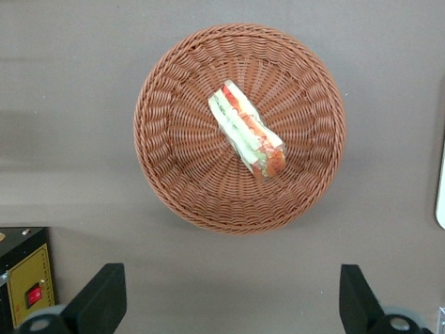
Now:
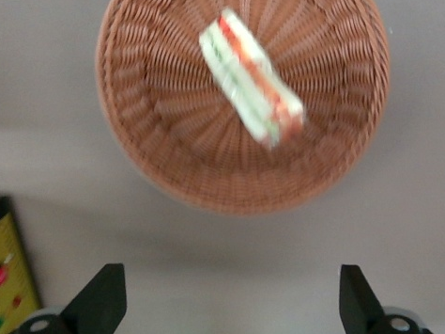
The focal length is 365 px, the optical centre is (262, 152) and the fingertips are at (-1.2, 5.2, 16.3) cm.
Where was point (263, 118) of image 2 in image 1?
[254, 149]
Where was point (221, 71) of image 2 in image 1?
[224, 121]
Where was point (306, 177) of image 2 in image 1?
[289, 202]
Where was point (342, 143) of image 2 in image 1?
[314, 176]
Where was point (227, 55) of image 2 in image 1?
[229, 109]
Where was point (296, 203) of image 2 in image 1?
[281, 222]
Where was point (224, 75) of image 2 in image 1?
[227, 123]
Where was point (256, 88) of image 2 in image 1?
[249, 130]
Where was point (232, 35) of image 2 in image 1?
[232, 96]
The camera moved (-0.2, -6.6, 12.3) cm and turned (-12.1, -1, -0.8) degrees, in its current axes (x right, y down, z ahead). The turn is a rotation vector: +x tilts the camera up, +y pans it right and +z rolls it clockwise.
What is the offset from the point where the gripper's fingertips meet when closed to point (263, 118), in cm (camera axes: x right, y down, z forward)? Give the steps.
Same point in image 1: (254, 149)
Lens distortion: small
Without the rotation = (254, 149) rotated by (12.1, 1, 0.8) degrees = (261, 71)
Shift in y = 71 - 118 = -47 px
Pixels from centre = 71 - 152 = -81 px
Depth = (focal length * move down - pixels from centre * move ahead) / shift = (365 * (-6.6) - (-81) * 12.3) / (-47) = (-2409 - (-996.3)) / (-47) = -1412.7 / (-47) = 30.1 cm
Right of the camera = (x - centre x) * depth / focal length = (263 - 262) * 30.1 / 365 = 0.1 cm
Down from the camera = (y - centre y) * depth / focal length = (118 - 152) * 30.1 / 365 = -2.8 cm
From the fingertips = (right, down, depth) - fingertips = (0.1, -2.8, 30.1) - (-1.2, 5.2, 16.3) = (1.3, -8.0, 13.8) cm
Between the fingers? no
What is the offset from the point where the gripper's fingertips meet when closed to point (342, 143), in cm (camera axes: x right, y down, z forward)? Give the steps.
Same point in image 1: (314, 176)
Lens distortion: small
Without the rotation = (314, 176) rotated by (12.1, 1, 0.8) degrees = (321, 99)
Shift in y = 99 - 143 = -44 px
Pixels from centre = 99 - 152 = -53 px
Depth = (focal length * move down - pixels from centre * move ahead) / shift = (365 * (-6.6) - (-53) * 12.3) / (-44) = (-2409 - (-651.9)) / (-44) = -1757.1 / (-44) = 39.9 cm
Right of the camera = (x - centre x) * depth / focal length = (342 - 262) * 39.9 / 365 = 8.7 cm
Down from the camera = (y - centre y) * depth / focal length = (143 - 152) * 39.9 / 365 = -1.0 cm
From the fingertips = (right, down, depth) - fingertips = (8.7, -1.0, 39.9) - (-1.2, 5.2, 16.3) = (9.9, -6.2, 23.6) cm
Between the fingers? no
